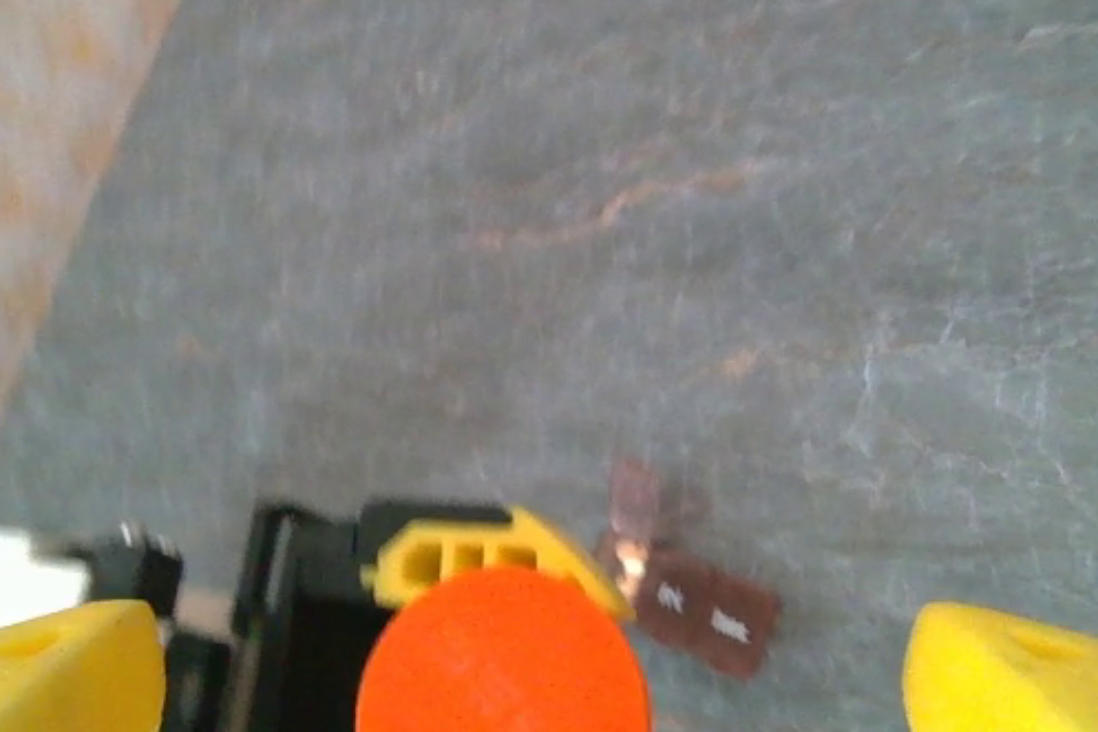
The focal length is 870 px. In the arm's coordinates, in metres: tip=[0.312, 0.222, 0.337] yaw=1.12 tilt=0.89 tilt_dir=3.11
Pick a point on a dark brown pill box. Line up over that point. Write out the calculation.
Dark brown pill box: at (701, 611)
Spot straight below the gripper: (875, 621)
Error right in the image ≈ -0.069 m
Error up in the image ≈ 0.004 m
Image right, in the arm's axes = (cos(yaw), sin(yaw)) = (cos(1.12), sin(1.12)) = (0.436, 0.900)
Image up, in the arm's axes = (-sin(yaw), cos(yaw)) = (-0.900, 0.436)
Move = error right × image right + error up × image up = -0.069 × (0.436, 0.900) + 0.004 × (-0.900, 0.436) = (-0.034, -0.060) m
Target = tip + move = (0.312, 0.222) + (-0.034, -0.060) = (0.278, 0.162) m
Length of the move = √((-0.034)² + (-0.060)²) = 0.069 m
Lined up before moving (within 0.02 m)? 0.069 ≥ 0.02, so no
